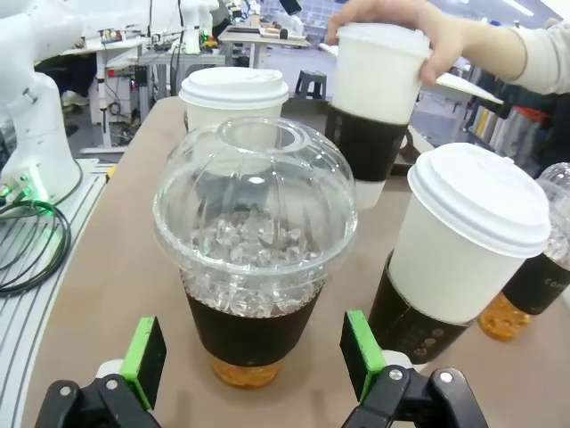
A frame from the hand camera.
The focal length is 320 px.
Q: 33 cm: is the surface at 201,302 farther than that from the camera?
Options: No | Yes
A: No
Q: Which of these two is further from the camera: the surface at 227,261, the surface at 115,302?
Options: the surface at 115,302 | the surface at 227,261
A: the surface at 115,302
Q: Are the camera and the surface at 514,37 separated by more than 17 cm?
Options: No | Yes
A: Yes
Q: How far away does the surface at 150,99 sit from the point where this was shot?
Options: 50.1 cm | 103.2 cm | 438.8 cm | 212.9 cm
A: 212.9 cm
